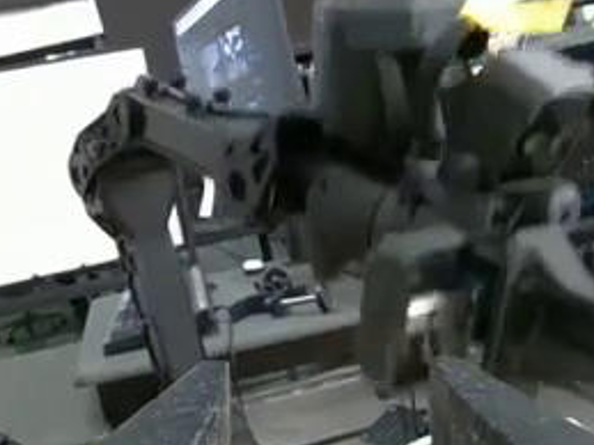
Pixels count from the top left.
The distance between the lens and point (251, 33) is 1.100 meters.
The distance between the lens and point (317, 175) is 0.374 meters.
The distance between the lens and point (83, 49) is 3.492 meters.
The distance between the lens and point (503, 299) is 0.267 meters.
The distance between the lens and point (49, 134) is 3.398 meters.
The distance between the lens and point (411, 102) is 0.343 meters.
